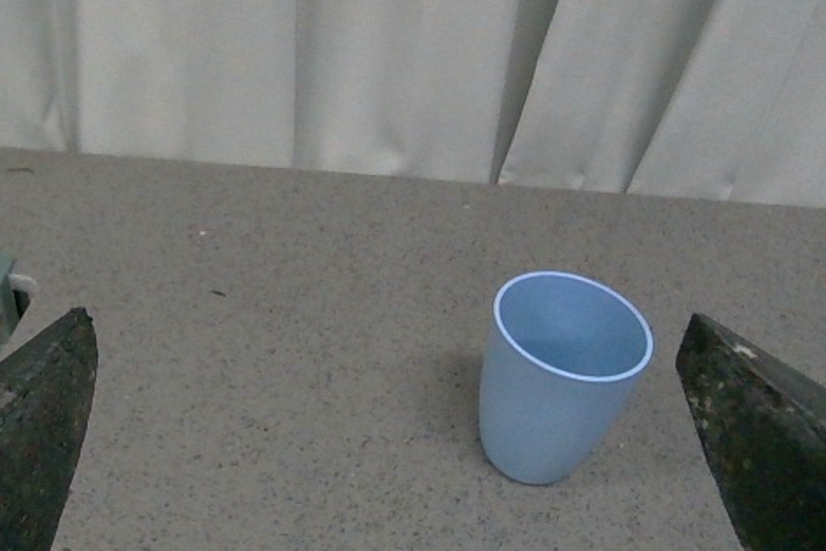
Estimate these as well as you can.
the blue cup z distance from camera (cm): 40.0
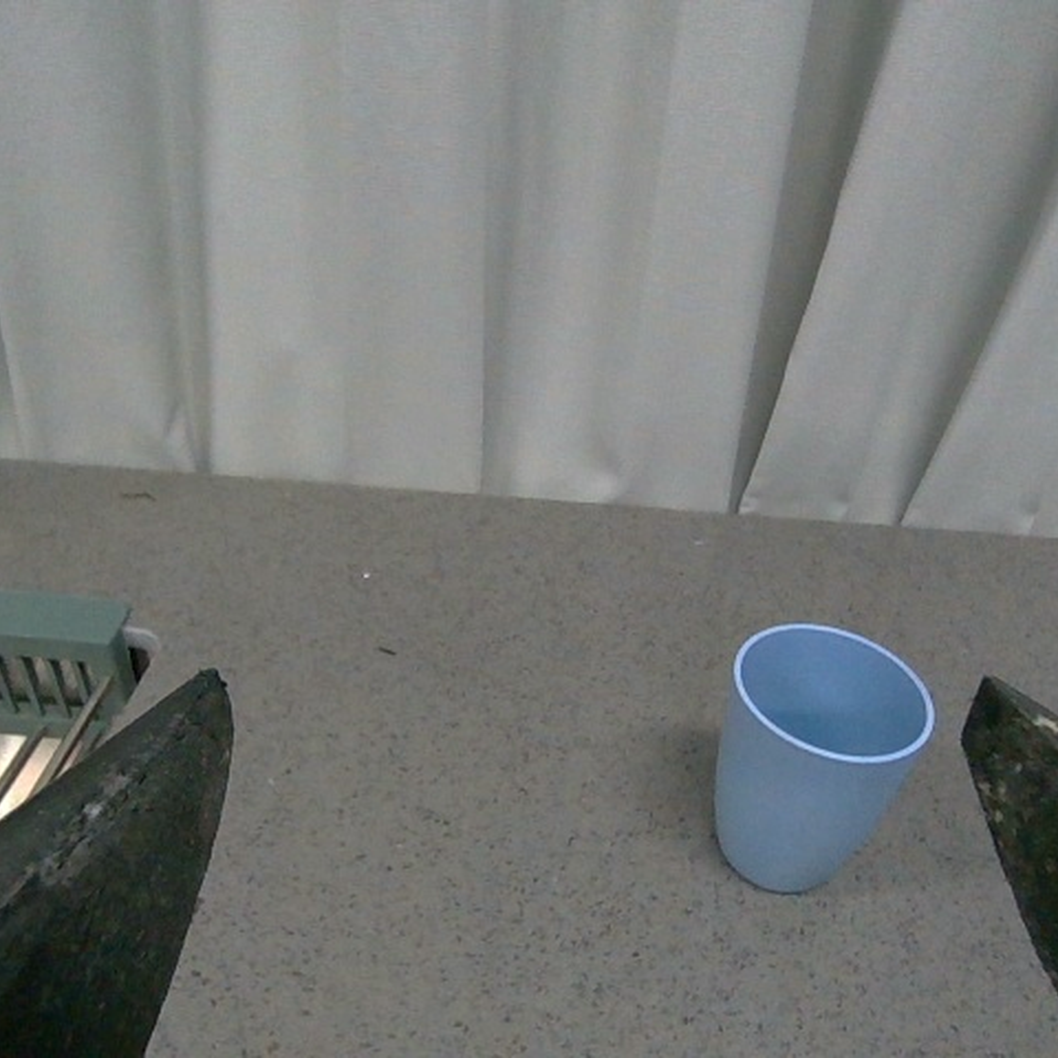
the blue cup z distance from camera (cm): 40.1
